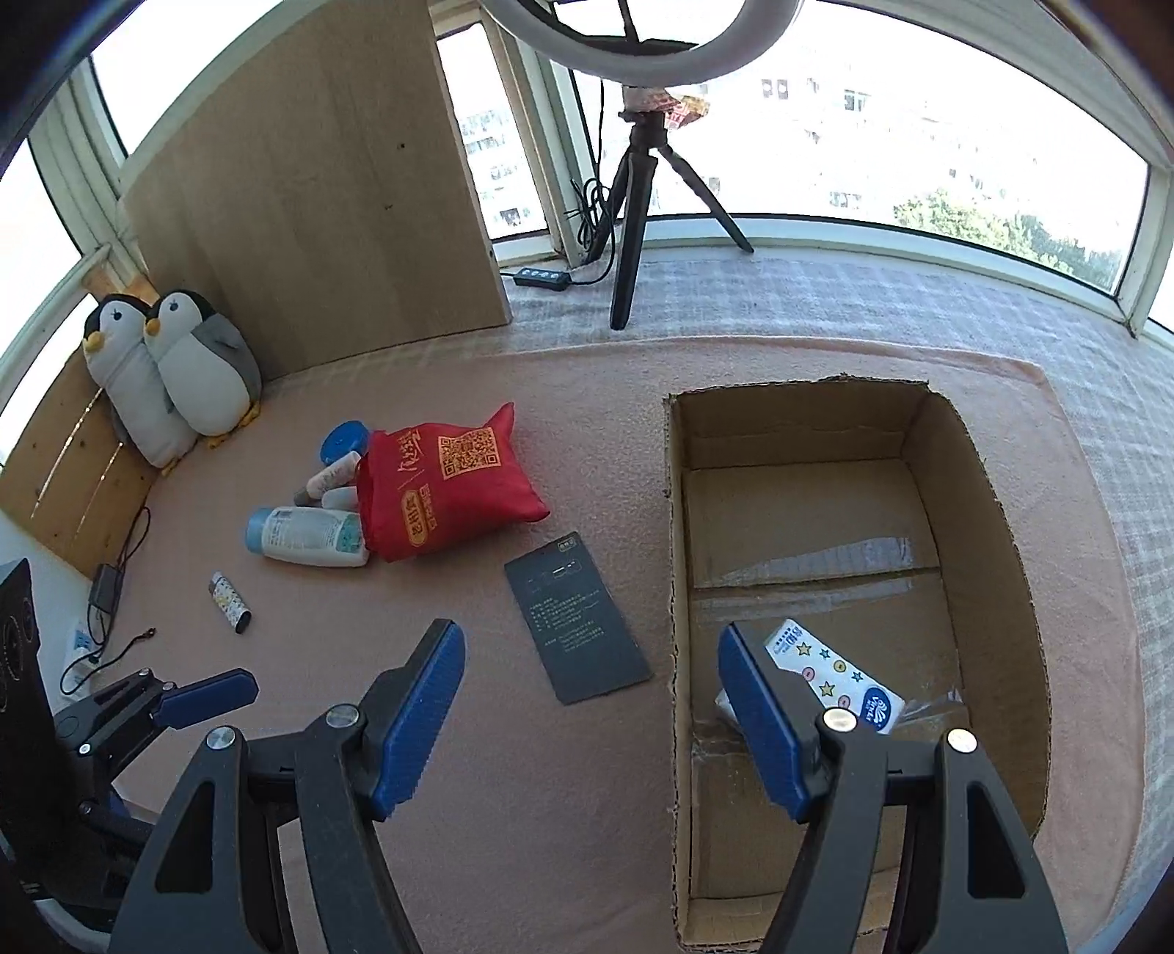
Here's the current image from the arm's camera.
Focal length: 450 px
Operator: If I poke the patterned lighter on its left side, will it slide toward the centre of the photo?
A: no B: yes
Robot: B
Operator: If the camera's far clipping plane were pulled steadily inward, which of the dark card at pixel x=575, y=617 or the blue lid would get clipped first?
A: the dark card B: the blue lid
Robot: B
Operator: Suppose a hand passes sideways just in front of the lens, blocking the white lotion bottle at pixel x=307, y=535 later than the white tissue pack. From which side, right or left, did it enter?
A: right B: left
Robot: A
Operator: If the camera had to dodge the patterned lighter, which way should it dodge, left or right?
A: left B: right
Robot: B
